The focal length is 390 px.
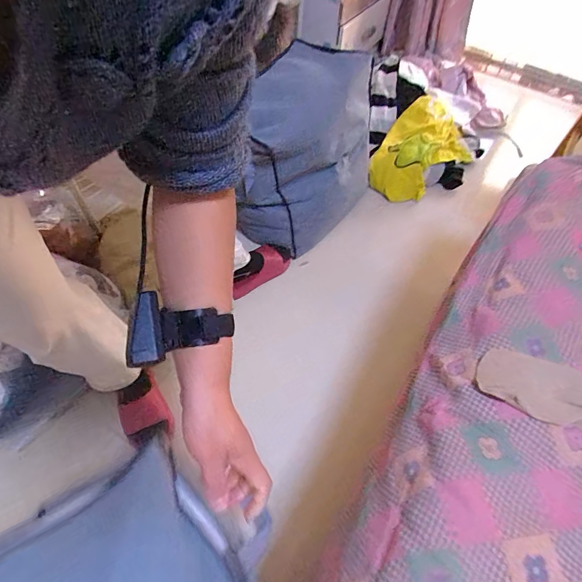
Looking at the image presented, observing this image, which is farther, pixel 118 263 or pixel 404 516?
pixel 118 263

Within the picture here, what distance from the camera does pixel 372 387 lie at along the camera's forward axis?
1.423m

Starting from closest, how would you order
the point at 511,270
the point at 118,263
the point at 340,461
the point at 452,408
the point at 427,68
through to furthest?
the point at 452,408, the point at 511,270, the point at 118,263, the point at 340,461, the point at 427,68

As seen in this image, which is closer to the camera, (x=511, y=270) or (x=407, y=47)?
(x=511, y=270)

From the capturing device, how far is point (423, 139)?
4.447ft

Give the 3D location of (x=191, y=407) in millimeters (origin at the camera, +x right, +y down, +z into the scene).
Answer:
(-93, 109, 364)

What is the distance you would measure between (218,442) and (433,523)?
244 mm

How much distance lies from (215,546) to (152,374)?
1.870 ft

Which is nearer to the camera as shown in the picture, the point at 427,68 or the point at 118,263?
the point at 118,263

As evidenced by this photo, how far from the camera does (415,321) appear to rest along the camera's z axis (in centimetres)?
142.7

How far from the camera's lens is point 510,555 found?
1.285ft

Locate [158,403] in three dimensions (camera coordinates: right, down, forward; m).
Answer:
(-0.317, 0.270, 0.934)

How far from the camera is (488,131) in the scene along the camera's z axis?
151.9 centimetres

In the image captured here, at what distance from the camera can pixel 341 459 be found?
1.355m

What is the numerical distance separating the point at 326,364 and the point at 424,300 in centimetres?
44.1

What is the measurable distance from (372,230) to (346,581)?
4.225 ft

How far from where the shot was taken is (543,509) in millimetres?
416

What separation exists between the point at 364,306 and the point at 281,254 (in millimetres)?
516

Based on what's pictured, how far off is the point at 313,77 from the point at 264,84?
0.455 ft

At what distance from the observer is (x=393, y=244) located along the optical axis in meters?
1.511

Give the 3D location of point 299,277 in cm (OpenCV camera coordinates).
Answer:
(3.4, -5.6, 162.7)

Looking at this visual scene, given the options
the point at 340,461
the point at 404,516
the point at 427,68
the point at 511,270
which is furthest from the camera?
the point at 427,68

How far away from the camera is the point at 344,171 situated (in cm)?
110.4
